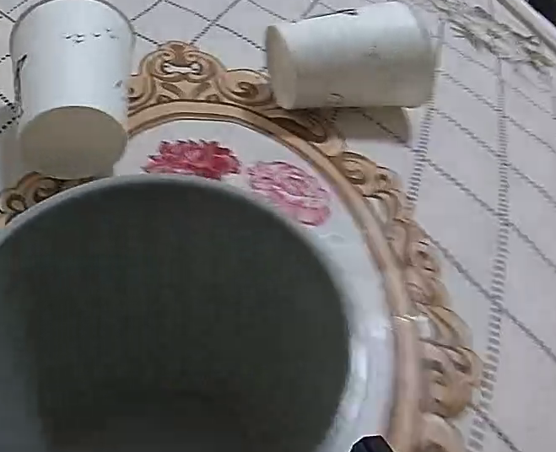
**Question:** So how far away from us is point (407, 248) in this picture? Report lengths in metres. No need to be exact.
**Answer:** approximately 0.26 metres

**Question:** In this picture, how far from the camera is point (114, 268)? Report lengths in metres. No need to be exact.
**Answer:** approximately 0.12 metres

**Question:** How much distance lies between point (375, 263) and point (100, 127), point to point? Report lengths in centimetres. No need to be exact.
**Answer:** approximately 15 centimetres

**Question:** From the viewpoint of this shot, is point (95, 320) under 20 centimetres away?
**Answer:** yep

